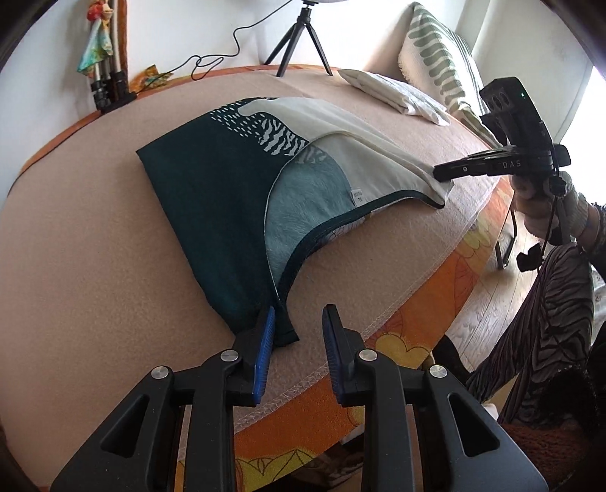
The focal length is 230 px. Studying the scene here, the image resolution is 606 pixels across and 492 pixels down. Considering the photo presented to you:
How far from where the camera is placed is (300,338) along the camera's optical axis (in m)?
0.13

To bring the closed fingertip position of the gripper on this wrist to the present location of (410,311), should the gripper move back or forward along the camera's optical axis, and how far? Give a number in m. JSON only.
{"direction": "forward", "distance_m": 0.020}

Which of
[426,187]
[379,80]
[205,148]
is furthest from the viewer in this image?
[379,80]

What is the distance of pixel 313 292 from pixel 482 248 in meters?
0.20

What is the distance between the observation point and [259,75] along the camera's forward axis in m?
0.39

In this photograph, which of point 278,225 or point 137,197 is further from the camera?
point 137,197

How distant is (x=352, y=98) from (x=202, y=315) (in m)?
0.44

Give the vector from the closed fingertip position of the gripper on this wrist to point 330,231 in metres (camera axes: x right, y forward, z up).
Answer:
(0.021, 0.021, 0.048)

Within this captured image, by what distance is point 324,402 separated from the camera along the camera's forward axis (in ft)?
0.37

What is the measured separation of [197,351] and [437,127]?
56.5 centimetres

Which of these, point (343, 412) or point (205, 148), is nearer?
point (343, 412)

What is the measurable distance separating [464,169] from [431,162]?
10.1cm

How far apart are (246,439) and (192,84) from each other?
52.7 cm

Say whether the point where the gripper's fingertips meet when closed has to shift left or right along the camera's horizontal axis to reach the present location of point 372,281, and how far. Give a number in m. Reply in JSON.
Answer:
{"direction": "right", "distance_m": 0.052}

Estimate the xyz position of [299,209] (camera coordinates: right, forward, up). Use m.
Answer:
(0.000, 0.152, 0.028)

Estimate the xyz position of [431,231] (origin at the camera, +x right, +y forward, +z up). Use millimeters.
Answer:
(127, 194, 19)

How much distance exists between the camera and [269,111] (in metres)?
0.19

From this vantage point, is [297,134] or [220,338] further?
[297,134]

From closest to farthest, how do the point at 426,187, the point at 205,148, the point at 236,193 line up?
the point at 236,193 → the point at 205,148 → the point at 426,187

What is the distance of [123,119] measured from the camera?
253mm

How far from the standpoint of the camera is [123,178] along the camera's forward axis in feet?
0.59

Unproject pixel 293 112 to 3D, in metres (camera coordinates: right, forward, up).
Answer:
(-0.005, 0.194, 0.132)

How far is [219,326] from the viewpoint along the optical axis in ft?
0.41

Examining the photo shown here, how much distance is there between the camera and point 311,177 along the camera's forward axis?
16.3 centimetres

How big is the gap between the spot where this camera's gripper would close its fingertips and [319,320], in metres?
0.02

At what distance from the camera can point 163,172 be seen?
168mm

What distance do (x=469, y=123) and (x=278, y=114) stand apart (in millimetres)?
814
